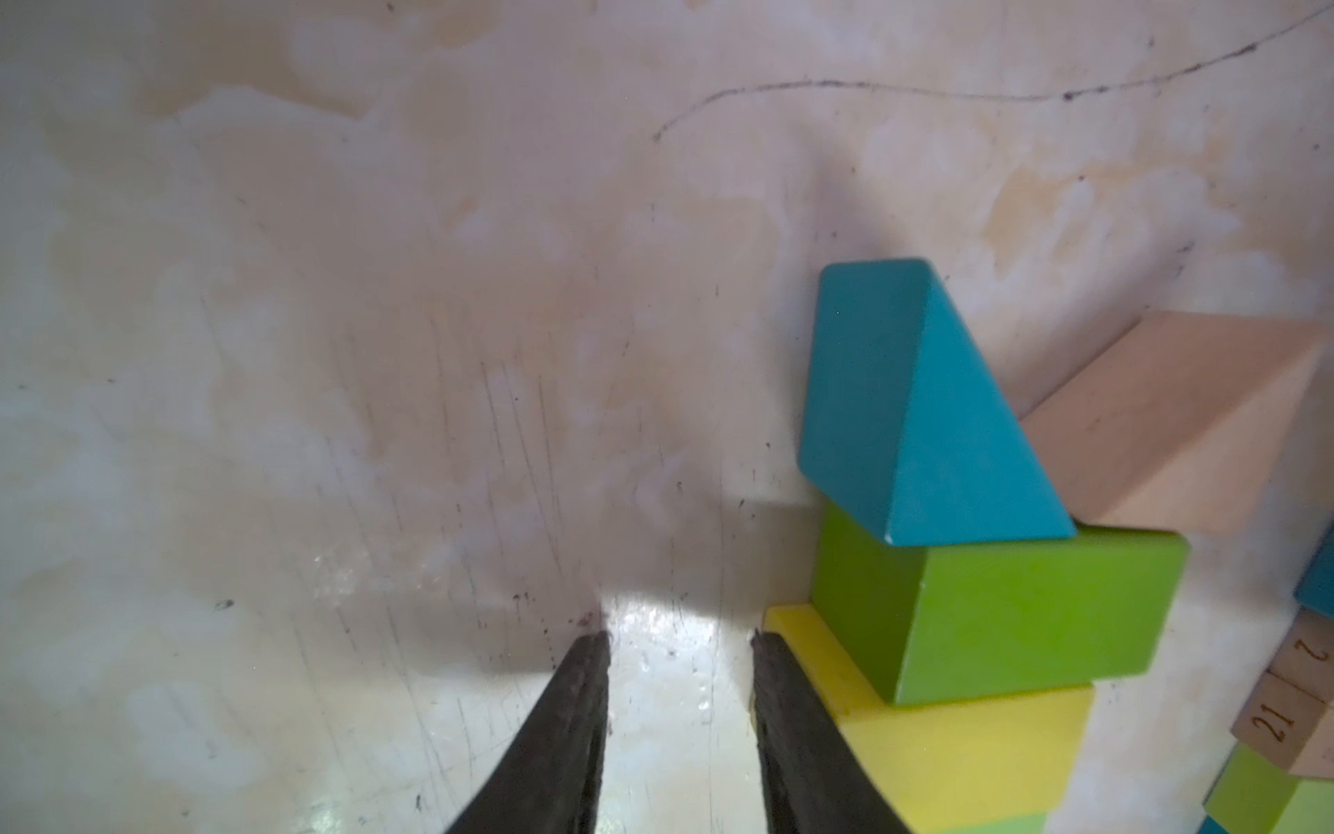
Question: With the gripper fingers opening to 60 millimetres, is the blue block at 919,456 too wide to fit between them?
Answer: Nope.

Question: Centring the yellow rectangular wooden block at 966,762 horizontally in the frame: does it need to travel right or left?
Answer: Left.

Question: The green block at 998,618 remains still. In the picture, must the yellow rectangular wooden block at 966,762 travel down or up to get to it?
Answer: Up.

Question: If the blue block at 919,456 had to go to where the yellow rectangular wooden block at 966,762 is, what would the move be in the camera's left/right, up/down and forward/back directions?
Answer: 18 millimetres to the right; 57 millimetres down; 17 millimetres forward.

